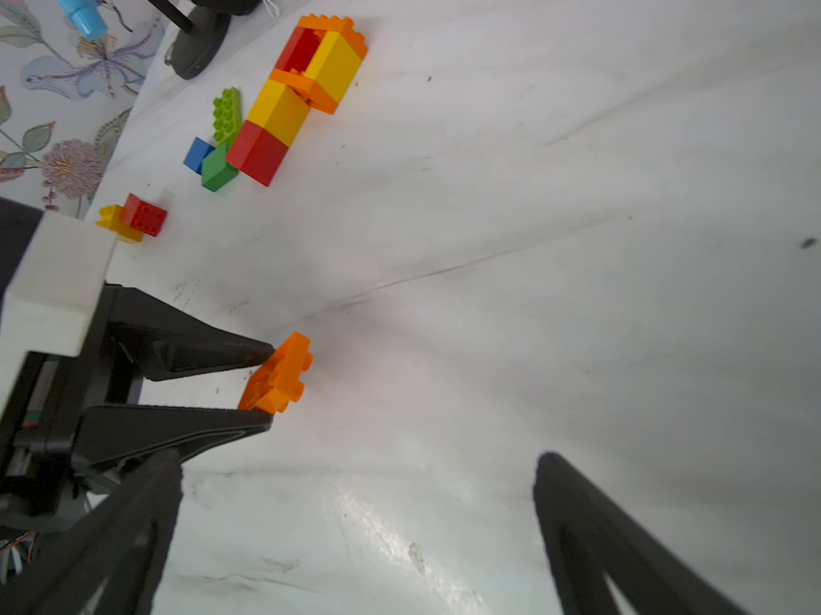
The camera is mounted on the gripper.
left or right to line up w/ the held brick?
left
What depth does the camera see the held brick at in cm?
17.4
